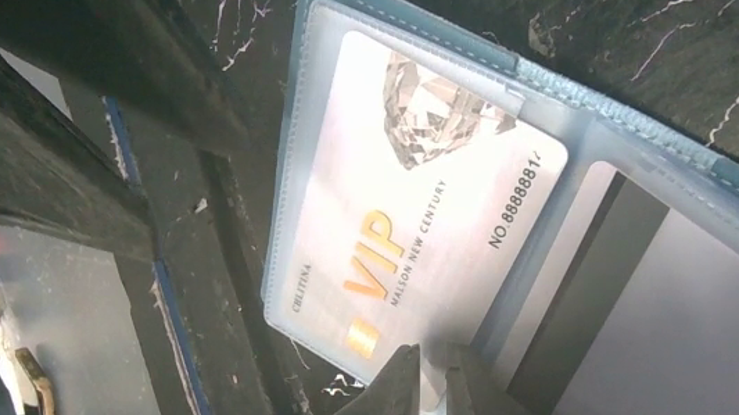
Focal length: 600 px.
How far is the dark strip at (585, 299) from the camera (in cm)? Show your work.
True span ≈ 1.1 cm
Opposite edges: (560, 285), (609, 312)
Apparent span = sqrt((609 - 560)^2 + (312 - 285)^2) = 56 px
Depth = focal length * true span / apparent span = 600 * 1.1 / 56 = 11.8 cm
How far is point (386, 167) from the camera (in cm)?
14.2
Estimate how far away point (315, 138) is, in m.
0.155
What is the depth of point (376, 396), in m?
0.105
